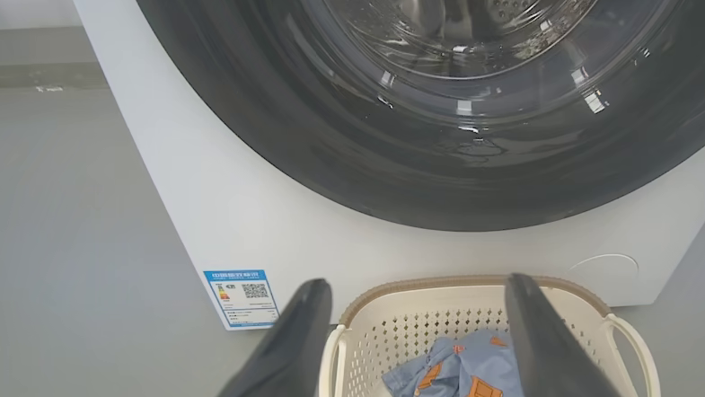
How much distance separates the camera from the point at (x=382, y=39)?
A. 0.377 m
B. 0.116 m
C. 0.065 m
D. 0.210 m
A. 0.377 m
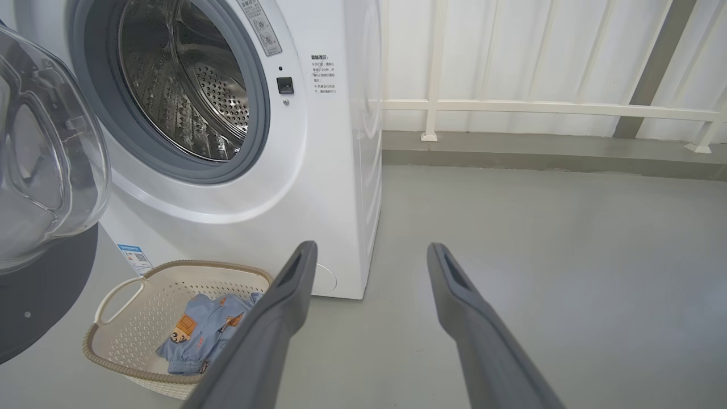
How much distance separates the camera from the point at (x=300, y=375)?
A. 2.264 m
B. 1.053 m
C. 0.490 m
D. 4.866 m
C. 0.490 m
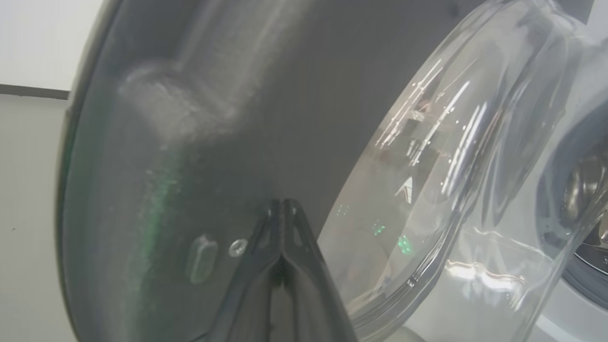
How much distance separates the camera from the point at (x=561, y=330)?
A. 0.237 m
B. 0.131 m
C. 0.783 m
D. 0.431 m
D. 0.431 m
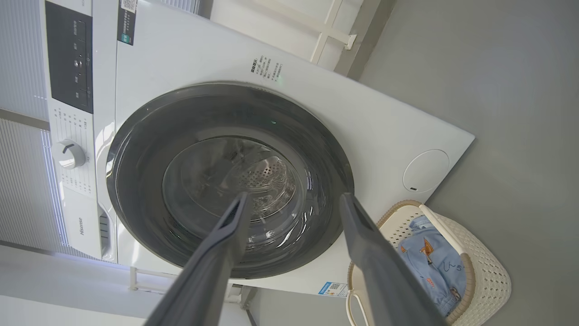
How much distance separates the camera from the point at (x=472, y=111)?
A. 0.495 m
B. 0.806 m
A. 0.495 m
